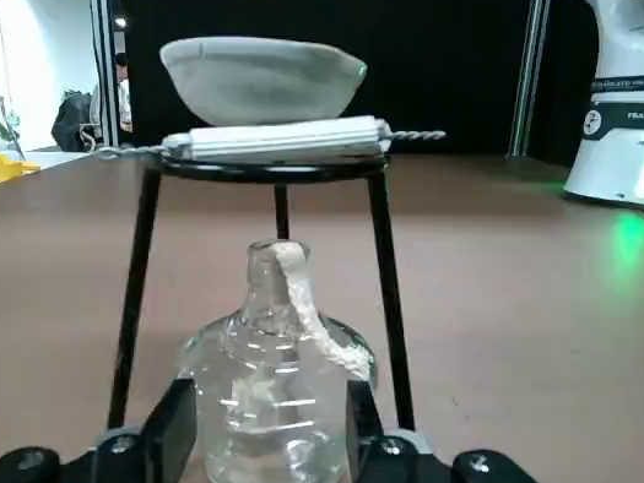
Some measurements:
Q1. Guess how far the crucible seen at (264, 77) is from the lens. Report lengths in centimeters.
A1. 12.3

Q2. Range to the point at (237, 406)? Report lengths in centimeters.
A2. 15.4

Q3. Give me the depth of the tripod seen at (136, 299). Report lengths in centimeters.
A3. 14.5

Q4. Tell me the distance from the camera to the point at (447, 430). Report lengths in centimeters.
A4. 21.8

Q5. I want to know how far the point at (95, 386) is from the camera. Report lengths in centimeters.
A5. 23.7

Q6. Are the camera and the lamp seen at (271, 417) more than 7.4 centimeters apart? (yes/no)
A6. yes

